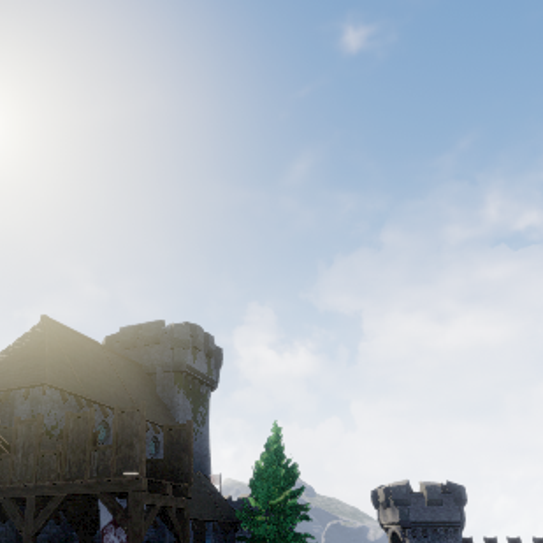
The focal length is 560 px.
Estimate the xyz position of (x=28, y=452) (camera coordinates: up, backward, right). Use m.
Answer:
(-6.00, -17.01, -7.99)

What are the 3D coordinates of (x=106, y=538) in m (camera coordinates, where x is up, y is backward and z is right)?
(-9.09, -17.70, -5.63)

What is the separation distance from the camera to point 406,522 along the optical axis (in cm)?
5131

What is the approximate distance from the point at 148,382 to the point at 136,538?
26711 millimetres

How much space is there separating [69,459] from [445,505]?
45129 millimetres

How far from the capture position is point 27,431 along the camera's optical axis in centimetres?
1736

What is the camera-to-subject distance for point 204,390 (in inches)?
1770

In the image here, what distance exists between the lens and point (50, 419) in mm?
26630

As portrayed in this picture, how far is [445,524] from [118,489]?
147 feet

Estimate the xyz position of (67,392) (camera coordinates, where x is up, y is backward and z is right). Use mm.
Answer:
(-6452, -27649, -10749)

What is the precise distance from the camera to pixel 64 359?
3025 centimetres

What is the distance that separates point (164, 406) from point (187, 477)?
22344 mm

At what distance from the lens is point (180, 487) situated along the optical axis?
1807cm

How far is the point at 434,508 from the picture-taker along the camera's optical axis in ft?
172

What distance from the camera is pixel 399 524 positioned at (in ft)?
171

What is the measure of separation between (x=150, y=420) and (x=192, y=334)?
33.4 ft

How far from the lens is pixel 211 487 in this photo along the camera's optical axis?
3850cm
